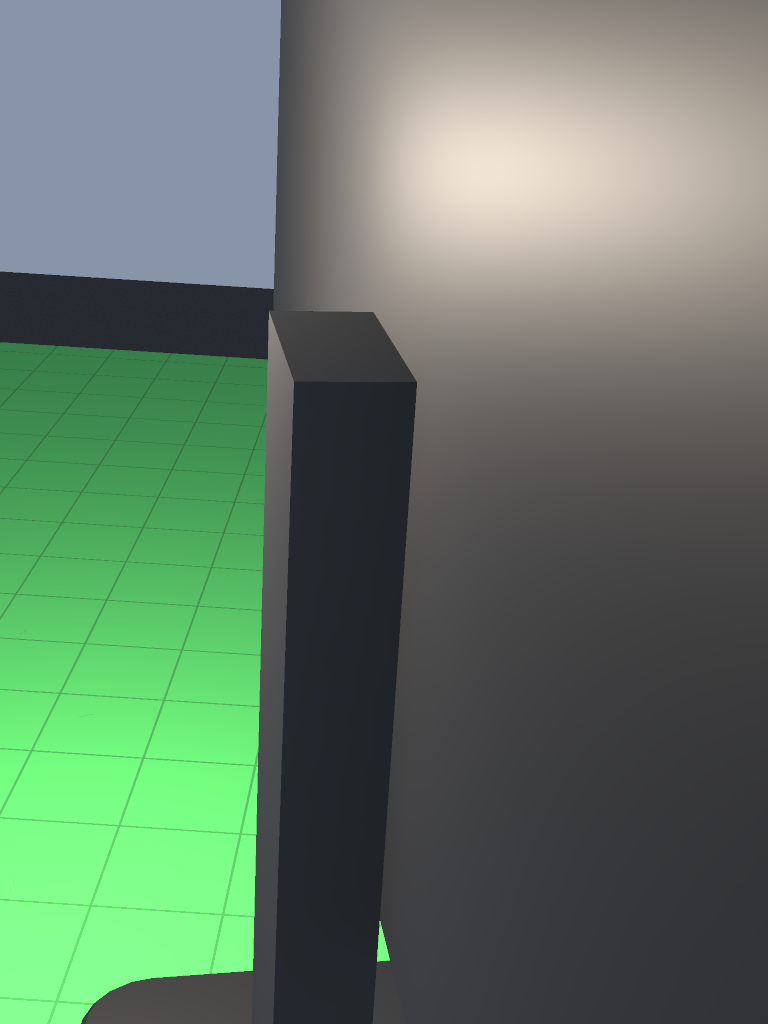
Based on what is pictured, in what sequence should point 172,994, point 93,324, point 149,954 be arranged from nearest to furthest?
point 172,994
point 149,954
point 93,324

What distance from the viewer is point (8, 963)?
50.6 cm

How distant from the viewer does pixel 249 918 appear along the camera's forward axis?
21.13 inches

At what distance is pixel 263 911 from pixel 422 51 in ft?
0.719

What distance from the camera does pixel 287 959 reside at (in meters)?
0.324

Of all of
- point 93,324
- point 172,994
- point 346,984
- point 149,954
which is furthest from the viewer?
point 93,324

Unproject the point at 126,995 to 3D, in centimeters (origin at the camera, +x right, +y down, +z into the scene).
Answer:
(-9.2, 17.3, 48.0)

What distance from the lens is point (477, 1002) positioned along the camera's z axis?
0.235 metres

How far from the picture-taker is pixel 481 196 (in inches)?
8.84

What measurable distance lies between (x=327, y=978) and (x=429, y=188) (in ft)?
0.624

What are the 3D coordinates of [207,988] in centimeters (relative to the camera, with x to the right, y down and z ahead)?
(-6.4, 17.2, 48.6)

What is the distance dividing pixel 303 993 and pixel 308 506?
130mm

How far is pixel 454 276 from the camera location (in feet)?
0.802

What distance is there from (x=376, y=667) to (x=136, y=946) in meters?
0.276

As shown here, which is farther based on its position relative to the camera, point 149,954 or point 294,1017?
point 149,954

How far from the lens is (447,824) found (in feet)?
0.841

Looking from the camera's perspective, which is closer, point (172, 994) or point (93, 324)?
point (172, 994)

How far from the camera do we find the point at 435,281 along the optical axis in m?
0.260

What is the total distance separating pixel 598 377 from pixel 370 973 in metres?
0.210

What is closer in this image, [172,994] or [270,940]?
[270,940]

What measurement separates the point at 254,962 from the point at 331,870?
0.290ft

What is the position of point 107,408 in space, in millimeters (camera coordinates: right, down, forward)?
(-226, -85, 1097)

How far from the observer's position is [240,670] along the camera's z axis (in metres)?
0.718
